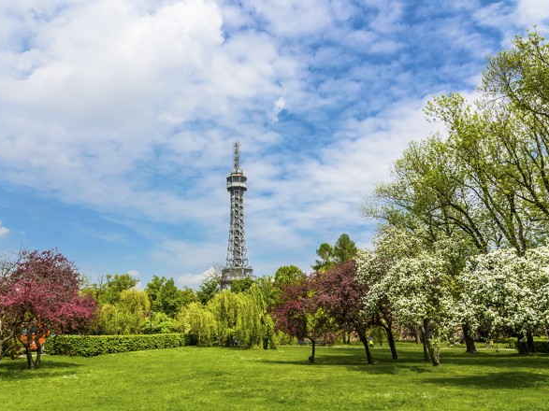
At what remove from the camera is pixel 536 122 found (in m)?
28.4

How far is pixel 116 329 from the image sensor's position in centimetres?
4788

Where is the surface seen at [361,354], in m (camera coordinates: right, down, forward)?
(8.68, 14.90, 41.01)

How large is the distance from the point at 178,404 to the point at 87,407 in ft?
10.8

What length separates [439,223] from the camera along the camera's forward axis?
34.9m

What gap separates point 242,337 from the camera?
156 ft

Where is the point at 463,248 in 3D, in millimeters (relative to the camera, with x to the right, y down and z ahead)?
(14169, 3267, 30882)

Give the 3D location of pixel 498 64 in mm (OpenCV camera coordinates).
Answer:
(15463, -9737, 28503)

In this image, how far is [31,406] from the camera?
15.1 meters

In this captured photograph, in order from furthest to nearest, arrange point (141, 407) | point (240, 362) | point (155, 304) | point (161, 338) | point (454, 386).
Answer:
point (155, 304), point (161, 338), point (240, 362), point (454, 386), point (141, 407)

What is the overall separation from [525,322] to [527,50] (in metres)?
18.7

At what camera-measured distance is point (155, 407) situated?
1486 cm

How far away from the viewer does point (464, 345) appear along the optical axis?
69.6 meters

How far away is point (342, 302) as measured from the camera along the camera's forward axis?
93.9ft

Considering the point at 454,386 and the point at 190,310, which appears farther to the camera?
the point at 190,310

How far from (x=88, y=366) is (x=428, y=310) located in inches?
943

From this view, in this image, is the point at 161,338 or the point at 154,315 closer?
the point at 161,338

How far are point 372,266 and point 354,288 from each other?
77.3 inches

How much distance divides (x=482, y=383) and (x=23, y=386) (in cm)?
2210

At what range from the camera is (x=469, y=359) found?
33.8 metres

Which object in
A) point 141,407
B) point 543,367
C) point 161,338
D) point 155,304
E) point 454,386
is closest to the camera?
point 141,407

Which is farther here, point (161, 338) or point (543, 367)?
point (161, 338)

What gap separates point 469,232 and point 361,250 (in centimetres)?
939
